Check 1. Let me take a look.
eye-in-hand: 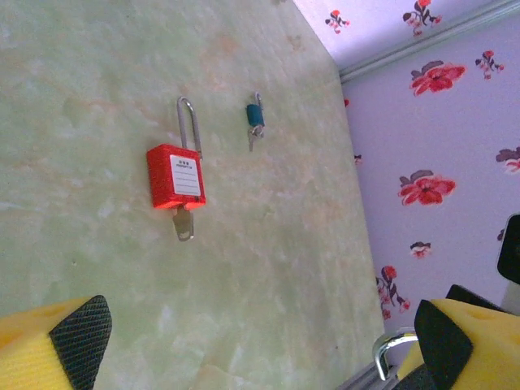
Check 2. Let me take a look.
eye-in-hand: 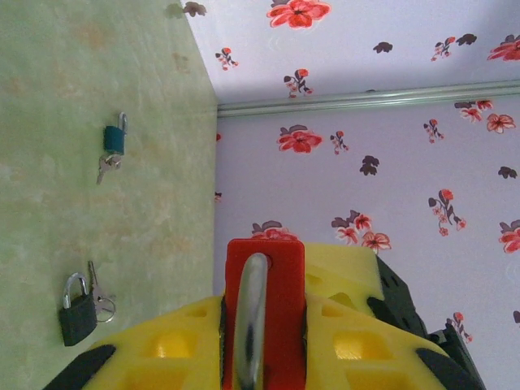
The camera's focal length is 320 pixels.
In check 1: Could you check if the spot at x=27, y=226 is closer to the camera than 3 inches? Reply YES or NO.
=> NO
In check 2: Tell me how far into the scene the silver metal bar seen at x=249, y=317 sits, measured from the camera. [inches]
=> 2.6
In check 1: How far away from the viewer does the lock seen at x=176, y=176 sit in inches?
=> 9.3
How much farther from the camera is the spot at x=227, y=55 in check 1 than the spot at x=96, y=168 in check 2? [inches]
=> 3.4
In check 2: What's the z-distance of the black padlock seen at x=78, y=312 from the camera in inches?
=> 9.6
